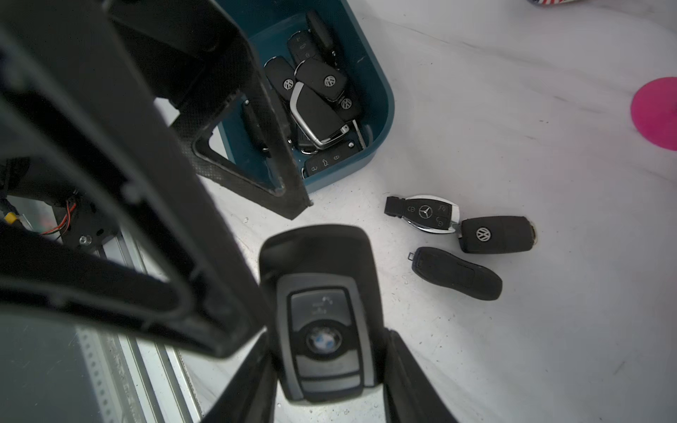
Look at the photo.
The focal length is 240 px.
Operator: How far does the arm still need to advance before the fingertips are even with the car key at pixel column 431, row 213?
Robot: 6.3 in
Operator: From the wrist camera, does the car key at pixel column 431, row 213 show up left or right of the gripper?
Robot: right
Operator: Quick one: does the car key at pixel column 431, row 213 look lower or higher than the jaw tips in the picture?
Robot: higher
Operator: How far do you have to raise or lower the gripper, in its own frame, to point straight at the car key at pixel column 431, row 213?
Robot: down 1.0 in
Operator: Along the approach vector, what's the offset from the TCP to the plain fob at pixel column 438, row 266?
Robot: 5.1 in
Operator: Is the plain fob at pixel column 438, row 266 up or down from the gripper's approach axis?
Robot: down
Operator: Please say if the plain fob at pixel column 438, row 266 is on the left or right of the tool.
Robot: right
